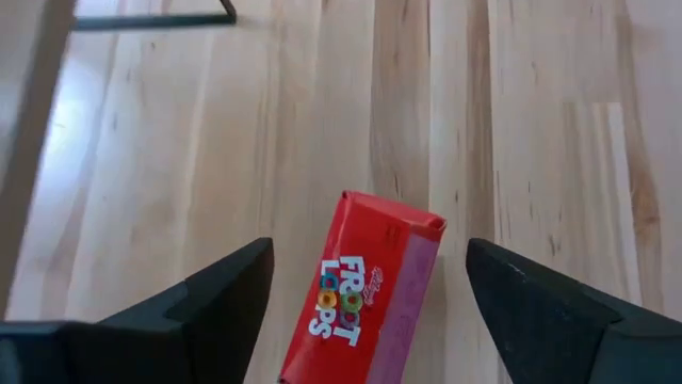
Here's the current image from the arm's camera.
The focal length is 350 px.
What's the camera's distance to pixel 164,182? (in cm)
~26.9 cm

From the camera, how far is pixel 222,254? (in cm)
~25.3 cm

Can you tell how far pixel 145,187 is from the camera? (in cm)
~27.0 cm

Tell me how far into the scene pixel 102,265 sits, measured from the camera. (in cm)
~26.2 cm

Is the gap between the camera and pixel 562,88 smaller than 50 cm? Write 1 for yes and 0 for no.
1

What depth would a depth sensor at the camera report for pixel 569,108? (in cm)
~24.5 cm

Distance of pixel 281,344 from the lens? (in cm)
~23.7 cm

